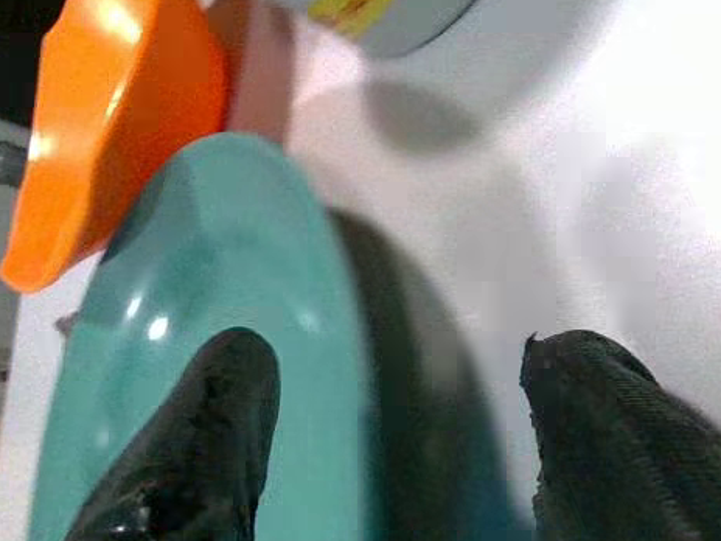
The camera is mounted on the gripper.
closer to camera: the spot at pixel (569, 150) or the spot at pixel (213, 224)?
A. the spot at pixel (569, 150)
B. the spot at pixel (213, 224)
A
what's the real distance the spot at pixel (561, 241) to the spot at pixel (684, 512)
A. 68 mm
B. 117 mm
A
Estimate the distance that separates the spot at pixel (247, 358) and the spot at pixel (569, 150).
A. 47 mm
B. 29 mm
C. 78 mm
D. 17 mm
C
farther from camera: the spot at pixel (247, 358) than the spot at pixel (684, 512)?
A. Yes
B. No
A
